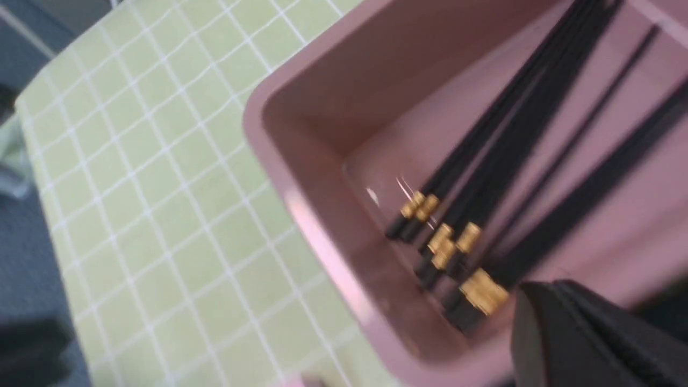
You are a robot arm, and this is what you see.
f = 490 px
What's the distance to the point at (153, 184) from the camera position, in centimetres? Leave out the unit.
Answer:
42.5
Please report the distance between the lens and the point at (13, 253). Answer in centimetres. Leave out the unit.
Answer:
135.7
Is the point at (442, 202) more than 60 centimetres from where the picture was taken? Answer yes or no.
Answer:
No
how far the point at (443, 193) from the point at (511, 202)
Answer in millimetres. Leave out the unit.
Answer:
45
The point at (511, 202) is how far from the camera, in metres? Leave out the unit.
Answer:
0.317
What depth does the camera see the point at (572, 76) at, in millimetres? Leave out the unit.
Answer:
327
